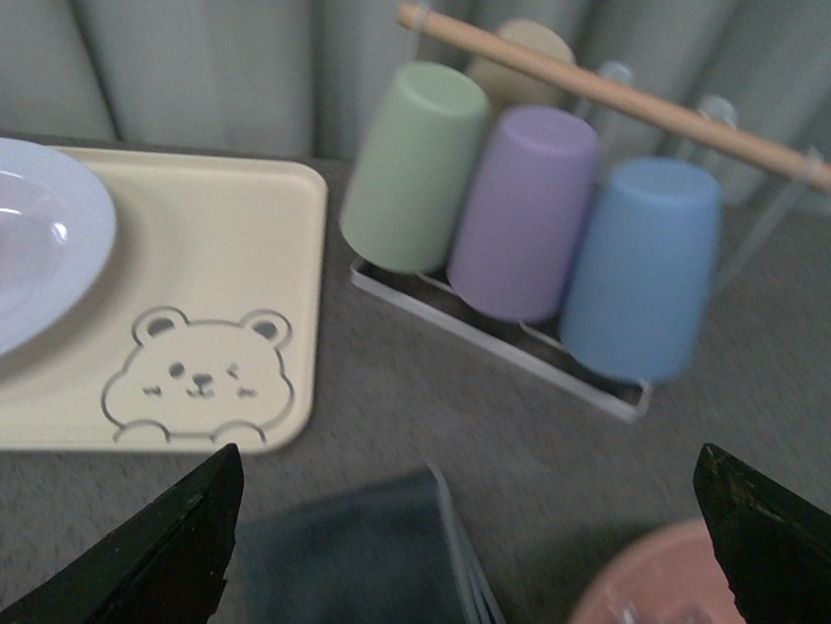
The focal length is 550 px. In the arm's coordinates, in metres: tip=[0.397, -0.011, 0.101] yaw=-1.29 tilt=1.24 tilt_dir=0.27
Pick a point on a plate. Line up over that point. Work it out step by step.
Plate: pixel (45, 222)
Where the gripper would land: below the picture
Error right in the picture ≈ -0.286 m
Error up in the picture ≈ 0.290 m
Picture right, in the arm's axes = (cos(yaw), sin(yaw)) = (cos(-1.29), sin(-1.29)) = (0.277, -0.961)
Picture up, in the arm's axes = (-sin(yaw), cos(yaw)) = (0.961, 0.277)
Move = error right * picture right + error up * picture up = -0.286 * (0.277, -0.961) + 0.290 * (0.961, 0.277) = (0.199, 0.355) m
New position = tip + move = (0.397, -0.011) + (0.199, 0.355) = (0.596, 0.344) m
Distance to move = sqrt(0.199^2 + 0.355^2) = 0.407 m
Lined up before moving (within 0.02 m)? 0.407 >= 0.02, so no
